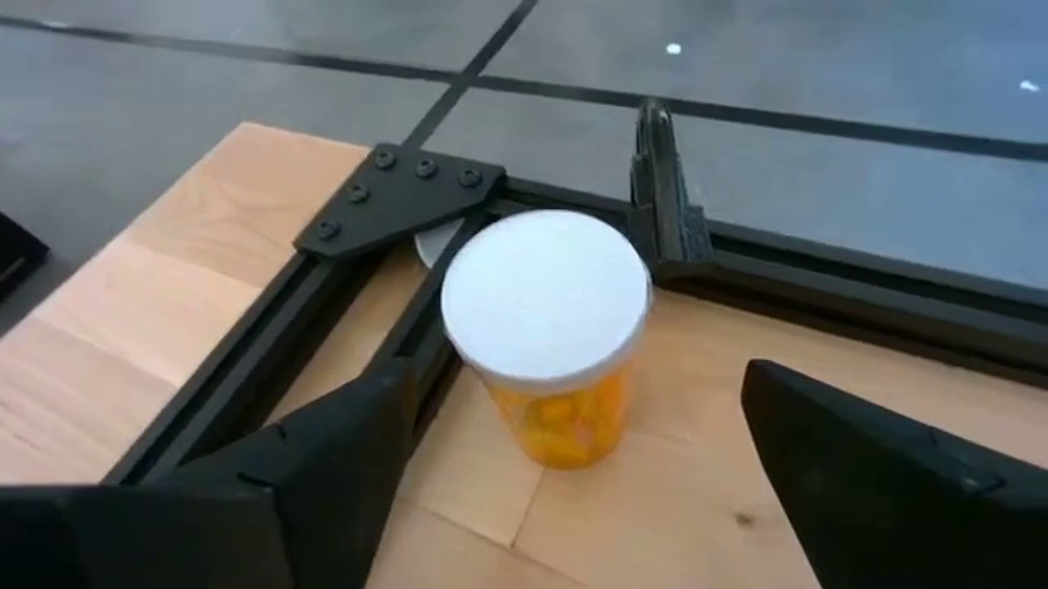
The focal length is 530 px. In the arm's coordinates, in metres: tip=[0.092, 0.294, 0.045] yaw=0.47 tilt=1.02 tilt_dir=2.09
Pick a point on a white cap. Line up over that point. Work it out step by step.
White cap: pixel (547, 280)
Spot straight below the gripper: (577, 391)
Error right in the picture ≈ -0.006 m
Error up in the picture ≈ 0.024 m
Picture right, in the arm's axes = (cos(yaw), sin(yaw)) = (cos(0.47), sin(0.47)) = (0.892, 0.453)
Picture up, in the arm's axes = (-sin(yaw), cos(yaw)) = (-0.453, 0.892)
Move = error right · picture right + error up · picture up = -0.006 · (0.892, 0.453) + 0.024 · (-0.453, 0.892) = (-0.016, 0.019) m
New position = tip + move = (0.092, 0.294) + (-0.016, 0.019) = (0.076, 0.313) m
Length of the move = √((-0.016)² + 0.019²) = 0.025 m
Lined up to begin with (within 0.02 m)? 0.025 ≥ 0.02, so no
